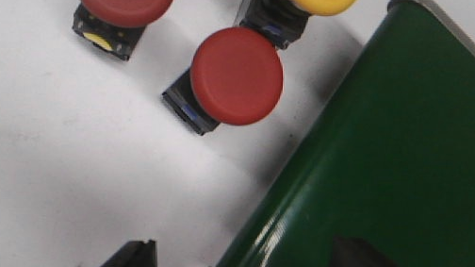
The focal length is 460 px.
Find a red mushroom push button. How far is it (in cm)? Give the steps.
Position in the image: (230, 85)
Edges: (197, 51), (263, 117)
Span in the image = sqrt((263 - 197)^2 + (117 - 51)^2) = 93 px
True span ≈ 3.7 cm
Depth = focal length * true span / span in the image = 460 * 3.7 / 93 = 18.3 cm
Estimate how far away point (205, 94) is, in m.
0.180
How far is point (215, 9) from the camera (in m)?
0.257
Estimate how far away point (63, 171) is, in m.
0.234
